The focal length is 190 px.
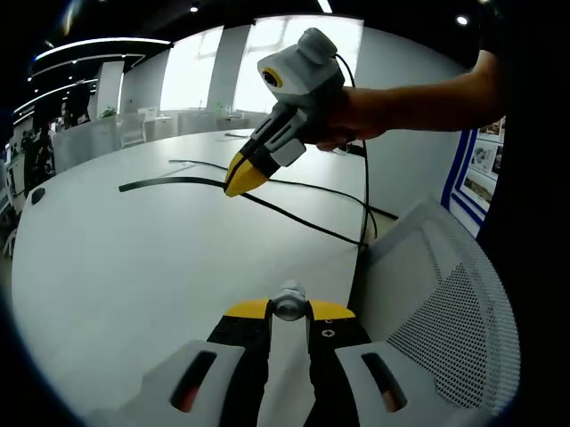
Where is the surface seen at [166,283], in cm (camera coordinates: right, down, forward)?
(-16.5, 9.3, 20.7)

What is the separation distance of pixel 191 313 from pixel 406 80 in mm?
2823

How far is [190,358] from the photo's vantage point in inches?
1.79

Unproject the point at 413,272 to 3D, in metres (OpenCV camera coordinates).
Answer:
(0.195, 0.089, 0.237)

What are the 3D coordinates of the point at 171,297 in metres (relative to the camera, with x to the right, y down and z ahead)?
(-0.149, 0.105, 0.191)

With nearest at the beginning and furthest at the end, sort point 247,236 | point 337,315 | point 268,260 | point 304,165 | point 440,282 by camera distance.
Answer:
point 337,315
point 440,282
point 268,260
point 247,236
point 304,165

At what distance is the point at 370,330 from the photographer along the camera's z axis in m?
0.20

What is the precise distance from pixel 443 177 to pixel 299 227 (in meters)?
2.56

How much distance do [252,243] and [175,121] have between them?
12.694ft

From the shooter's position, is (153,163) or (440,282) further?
(153,163)

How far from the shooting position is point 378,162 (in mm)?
2196

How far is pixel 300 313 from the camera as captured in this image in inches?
4.43

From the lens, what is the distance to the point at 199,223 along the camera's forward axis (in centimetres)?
33.4

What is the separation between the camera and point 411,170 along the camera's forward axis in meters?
2.03

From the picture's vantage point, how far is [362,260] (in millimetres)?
373

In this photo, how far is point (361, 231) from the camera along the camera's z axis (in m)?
0.44

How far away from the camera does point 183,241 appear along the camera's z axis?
0.933ft

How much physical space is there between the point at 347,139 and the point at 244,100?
317.0 centimetres

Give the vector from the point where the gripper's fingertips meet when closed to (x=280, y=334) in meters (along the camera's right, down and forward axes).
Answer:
(-0.012, 0.080, 0.073)

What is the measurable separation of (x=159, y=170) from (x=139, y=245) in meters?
0.39

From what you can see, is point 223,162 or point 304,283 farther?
point 223,162

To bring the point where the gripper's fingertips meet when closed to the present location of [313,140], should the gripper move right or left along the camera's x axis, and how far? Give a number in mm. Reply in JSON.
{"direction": "right", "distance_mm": 24}

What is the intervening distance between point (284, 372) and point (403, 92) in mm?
353

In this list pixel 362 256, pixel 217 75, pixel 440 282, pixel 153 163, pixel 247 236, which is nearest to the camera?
pixel 440 282

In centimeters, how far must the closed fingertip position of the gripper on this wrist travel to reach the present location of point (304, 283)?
15.7

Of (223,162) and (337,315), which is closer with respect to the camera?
(337,315)

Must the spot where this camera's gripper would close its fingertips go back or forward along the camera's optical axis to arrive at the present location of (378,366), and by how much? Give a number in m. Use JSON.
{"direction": "back", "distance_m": 0.067}
